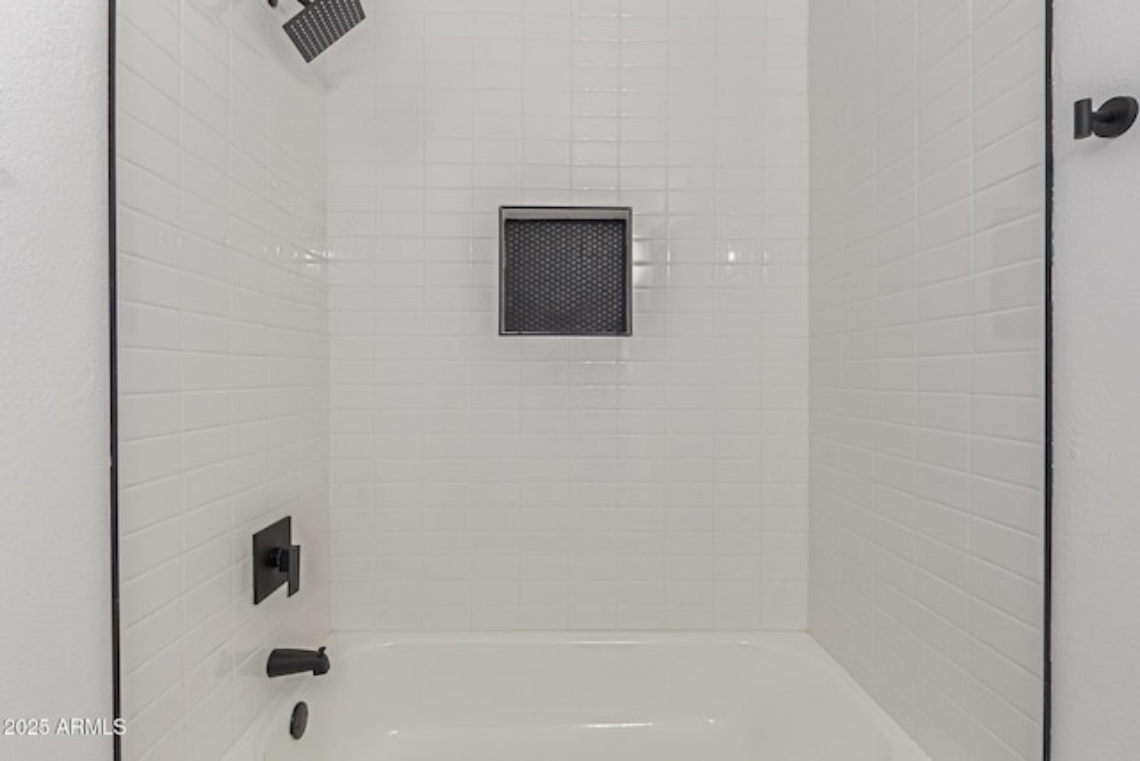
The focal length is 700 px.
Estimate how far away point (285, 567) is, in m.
1.463
